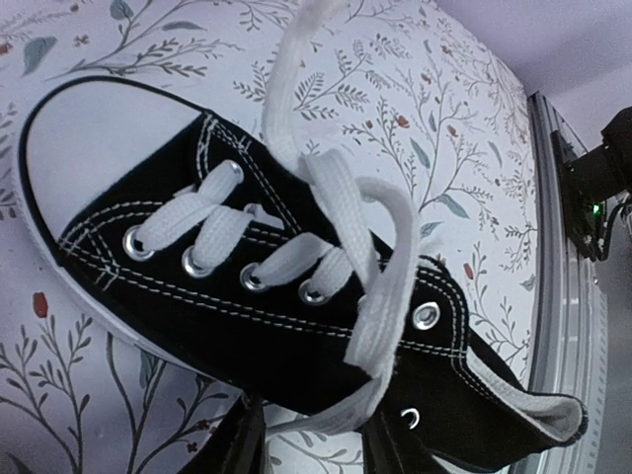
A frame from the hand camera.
1. Distance of the spot at x=349, y=230 from the lens? Tell me briefly.
3 inches, roughly.
2. If you measured from the camera, would the spot at x=90, y=338 or the spot at x=331, y=442 be closer? Tell me briefly.
The spot at x=90, y=338 is closer.
3. how far away is the spot at x=80, y=24 from the camera in this shot
Tell me briefly.
The camera is 5 inches from the spot at x=80, y=24.
4. What's the range from the camera to the spot at x=508, y=178? Tell me briefly.
That's 10 inches.
5. Which has more distance from the camera: the spot at x=548, y=432 or the spot at x=566, y=354? Tell me briefly.
The spot at x=566, y=354 is the more distant one.
6. How far is it from the spot at x=90, y=338 over to the spot at x=508, y=178? Tell me briefly.
About 12 inches.
7. I'd like to know the distance between the spot at x=349, y=230 and the spot at x=331, y=442. Tell me briefly.
It comes to 4 inches.
